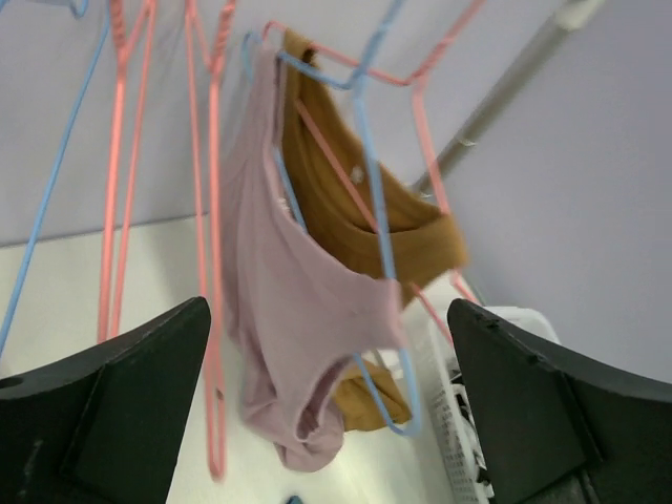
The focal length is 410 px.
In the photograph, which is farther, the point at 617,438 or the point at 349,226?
the point at 349,226

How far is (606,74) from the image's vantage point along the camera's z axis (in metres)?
0.629

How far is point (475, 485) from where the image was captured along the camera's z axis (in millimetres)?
520

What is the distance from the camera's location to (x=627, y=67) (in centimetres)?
60.6

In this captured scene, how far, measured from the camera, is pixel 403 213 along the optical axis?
1.148 feet

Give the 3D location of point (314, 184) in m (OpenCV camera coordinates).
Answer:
(-0.023, -0.073, 0.417)

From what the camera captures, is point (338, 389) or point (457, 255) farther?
point (338, 389)

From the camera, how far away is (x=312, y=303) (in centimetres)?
32.9

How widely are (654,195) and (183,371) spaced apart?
2.392 feet

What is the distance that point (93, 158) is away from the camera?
1.585 ft

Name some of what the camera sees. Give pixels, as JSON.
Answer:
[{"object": "blue hanger", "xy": [383, 253]}, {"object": "pink hanger", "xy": [389, 78]}]

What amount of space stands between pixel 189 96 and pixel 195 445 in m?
0.420

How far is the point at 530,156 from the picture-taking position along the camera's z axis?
0.757 metres

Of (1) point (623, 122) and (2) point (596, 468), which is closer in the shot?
(2) point (596, 468)

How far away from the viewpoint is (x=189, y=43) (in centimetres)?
40.9

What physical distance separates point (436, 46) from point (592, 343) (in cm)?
58.1

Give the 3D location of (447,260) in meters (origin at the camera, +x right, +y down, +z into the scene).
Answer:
(0.084, 0.004, 0.310)

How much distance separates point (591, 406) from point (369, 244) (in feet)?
1.003
